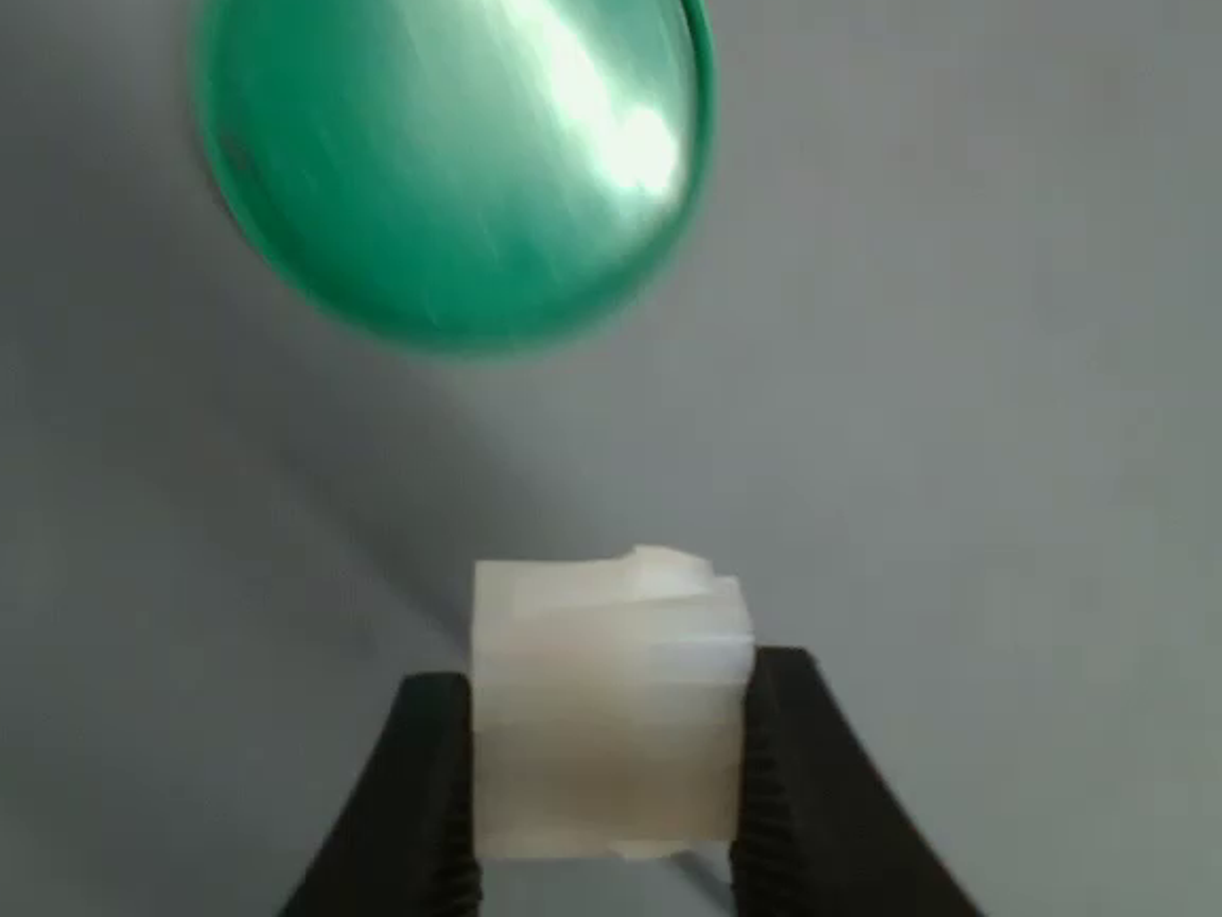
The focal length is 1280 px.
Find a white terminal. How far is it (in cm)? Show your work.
Location: (612, 663)
Endpoints: (613, 561), (613, 852)
Span in the image = 852 − 561 = 291 px
Actual span ≈ 2.6 cm
Depth = focal length × actual span ÷ span in the image = 1280 × 2.6 ÷ 291 = 11.4 cm
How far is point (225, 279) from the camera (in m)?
0.227
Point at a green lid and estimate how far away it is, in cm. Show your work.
Location: (455, 90)
Endpoints: (200, 123), (711, 123)
Span in the image = 711 − 200 = 511 px
Actual span ≈ 8.8 cm
Depth = focal length × actual span ÷ span in the image = 1280 × 8.8 ÷ 511 = 22.0 cm
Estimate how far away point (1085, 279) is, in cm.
24.5
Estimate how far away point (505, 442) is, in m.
0.240
